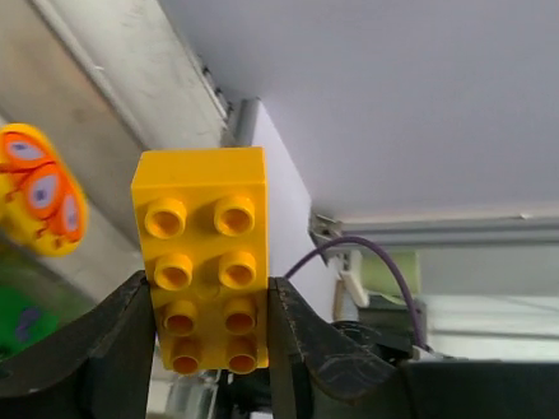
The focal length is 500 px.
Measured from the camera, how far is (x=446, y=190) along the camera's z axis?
27.08 inches

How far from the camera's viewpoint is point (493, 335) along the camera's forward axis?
2.59 meters

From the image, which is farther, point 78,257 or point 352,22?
point 352,22

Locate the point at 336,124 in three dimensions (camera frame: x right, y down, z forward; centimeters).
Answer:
(6.5, -9.8, 59.2)

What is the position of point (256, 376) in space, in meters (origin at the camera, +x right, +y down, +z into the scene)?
(-0.020, 0.141, 0.419)

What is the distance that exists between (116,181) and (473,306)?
2.34 metres

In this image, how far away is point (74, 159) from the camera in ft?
0.89

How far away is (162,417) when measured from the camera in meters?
0.28

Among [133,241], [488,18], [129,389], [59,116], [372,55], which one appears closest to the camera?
[129,389]

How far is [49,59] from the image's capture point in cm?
25.7

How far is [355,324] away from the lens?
0.41 metres

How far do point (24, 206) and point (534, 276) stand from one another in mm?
1066

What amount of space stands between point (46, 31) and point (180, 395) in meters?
0.26

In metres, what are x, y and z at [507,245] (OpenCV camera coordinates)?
(0.313, 0.050, 0.720)

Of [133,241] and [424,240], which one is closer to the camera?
[133,241]

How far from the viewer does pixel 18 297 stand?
0.616 ft

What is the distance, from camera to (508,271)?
102.1 centimetres

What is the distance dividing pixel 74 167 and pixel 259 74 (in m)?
0.29

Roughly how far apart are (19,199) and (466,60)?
43.1 cm

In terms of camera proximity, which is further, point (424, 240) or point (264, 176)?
point (424, 240)

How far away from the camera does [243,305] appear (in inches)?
5.23

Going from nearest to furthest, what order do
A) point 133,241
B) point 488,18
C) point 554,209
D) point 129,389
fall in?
point 129,389 → point 133,241 → point 488,18 → point 554,209

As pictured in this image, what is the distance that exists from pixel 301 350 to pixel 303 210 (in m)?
0.62
